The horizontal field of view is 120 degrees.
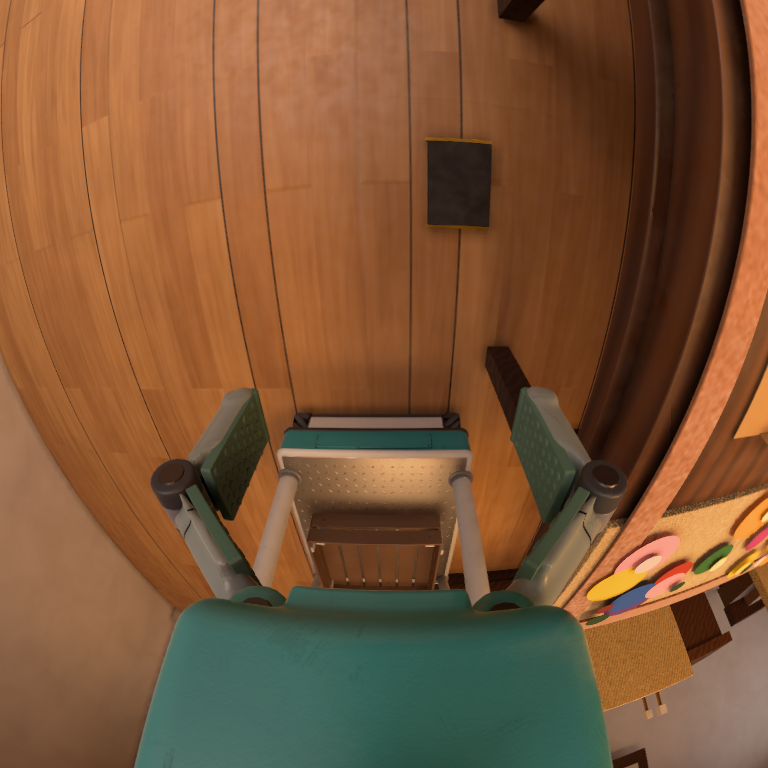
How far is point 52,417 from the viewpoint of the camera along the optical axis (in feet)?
4.393

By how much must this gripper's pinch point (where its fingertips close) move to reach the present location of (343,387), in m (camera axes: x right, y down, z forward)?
(-0.133, 0.000, 1.046)

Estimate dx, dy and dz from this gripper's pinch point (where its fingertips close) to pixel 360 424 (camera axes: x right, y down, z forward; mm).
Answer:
(-75, 115, 996)

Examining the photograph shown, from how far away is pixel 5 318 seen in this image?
1.038 m

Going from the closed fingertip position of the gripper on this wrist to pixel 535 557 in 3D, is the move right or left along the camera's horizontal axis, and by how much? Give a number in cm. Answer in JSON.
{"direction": "right", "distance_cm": 3.1}

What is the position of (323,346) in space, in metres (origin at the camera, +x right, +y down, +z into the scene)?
(-0.185, -0.115, 1.104)

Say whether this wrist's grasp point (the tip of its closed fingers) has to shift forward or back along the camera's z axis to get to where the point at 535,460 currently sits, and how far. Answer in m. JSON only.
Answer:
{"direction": "back", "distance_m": 0.024}

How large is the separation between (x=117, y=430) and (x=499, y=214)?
1.720 meters

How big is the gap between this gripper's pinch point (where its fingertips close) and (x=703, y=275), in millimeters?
258

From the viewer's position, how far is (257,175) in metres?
0.830

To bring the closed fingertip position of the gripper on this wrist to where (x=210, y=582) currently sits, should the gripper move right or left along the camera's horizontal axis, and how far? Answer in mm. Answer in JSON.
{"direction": "left", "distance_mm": 44}

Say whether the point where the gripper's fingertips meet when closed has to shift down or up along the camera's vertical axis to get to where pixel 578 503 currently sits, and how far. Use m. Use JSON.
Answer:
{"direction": "down", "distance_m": 0.019}

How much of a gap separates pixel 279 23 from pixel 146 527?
95.99 inches

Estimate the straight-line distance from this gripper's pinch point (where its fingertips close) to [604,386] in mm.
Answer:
289

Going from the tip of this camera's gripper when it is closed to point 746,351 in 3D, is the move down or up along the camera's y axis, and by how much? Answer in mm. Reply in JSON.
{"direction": "up", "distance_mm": 38}

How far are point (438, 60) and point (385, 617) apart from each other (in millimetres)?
1049

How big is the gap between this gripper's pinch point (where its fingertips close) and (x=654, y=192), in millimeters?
286

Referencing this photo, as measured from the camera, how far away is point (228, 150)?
31.00 inches

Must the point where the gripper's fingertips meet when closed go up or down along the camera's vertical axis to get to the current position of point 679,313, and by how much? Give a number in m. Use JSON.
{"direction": "up", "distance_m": 0.068}

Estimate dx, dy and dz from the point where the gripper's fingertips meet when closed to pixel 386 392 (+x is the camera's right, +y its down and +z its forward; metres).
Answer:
(0.006, 0.016, 1.051)
